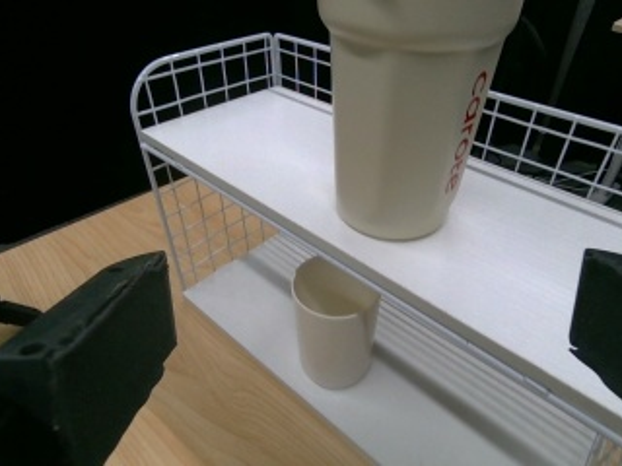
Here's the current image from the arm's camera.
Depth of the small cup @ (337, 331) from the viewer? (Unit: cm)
30.9
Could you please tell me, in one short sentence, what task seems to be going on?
The robot seems to be picking up or placing a cup on a small two-tier rack.
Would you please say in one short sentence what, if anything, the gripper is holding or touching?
The gripper doesn't appear to be holding or touching anything, as its jaws are open.
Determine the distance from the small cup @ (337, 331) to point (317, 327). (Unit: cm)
1.5
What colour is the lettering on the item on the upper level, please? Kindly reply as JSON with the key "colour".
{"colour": "red"}
